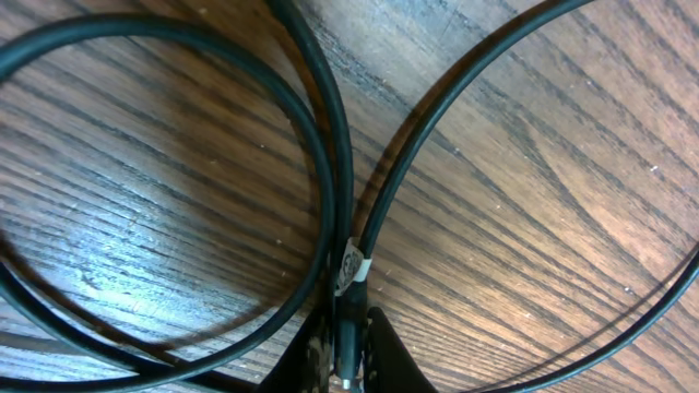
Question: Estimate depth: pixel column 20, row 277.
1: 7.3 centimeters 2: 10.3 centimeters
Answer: 1

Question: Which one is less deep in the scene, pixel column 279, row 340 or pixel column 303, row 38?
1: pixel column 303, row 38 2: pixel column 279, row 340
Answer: 1

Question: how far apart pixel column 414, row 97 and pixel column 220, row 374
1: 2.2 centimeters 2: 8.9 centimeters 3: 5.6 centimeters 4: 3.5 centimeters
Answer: 2

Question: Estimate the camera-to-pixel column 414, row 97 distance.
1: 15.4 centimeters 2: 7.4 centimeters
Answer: 2

